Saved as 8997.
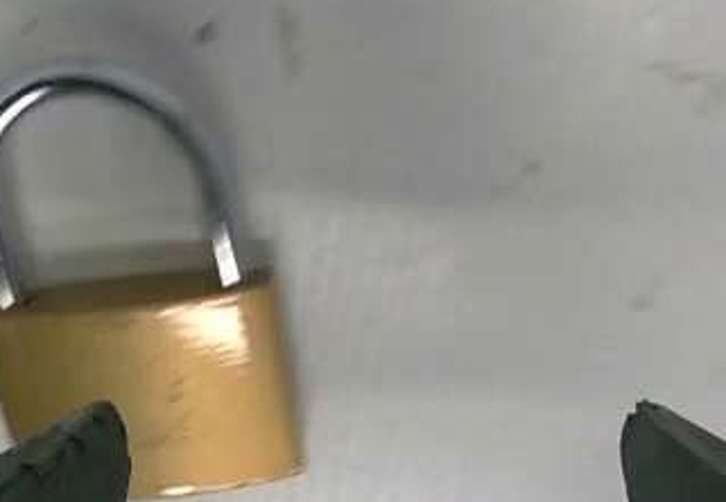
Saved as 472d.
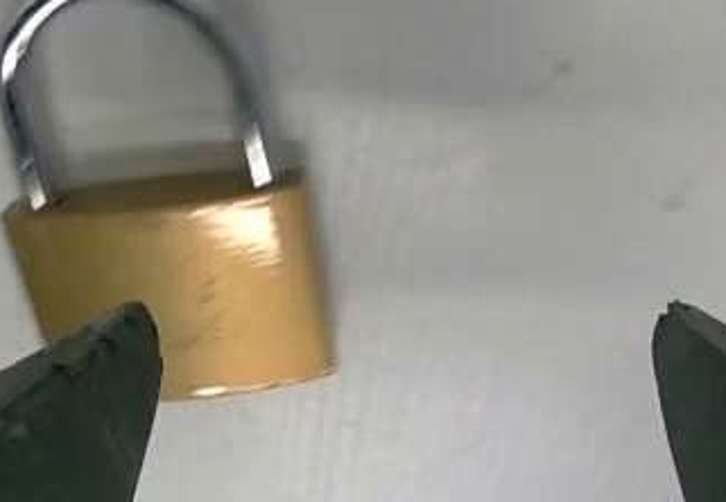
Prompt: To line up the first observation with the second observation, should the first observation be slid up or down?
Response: up

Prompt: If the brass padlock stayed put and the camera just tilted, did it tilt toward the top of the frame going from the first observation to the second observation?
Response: no

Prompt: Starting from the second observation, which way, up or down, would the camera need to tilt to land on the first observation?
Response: up

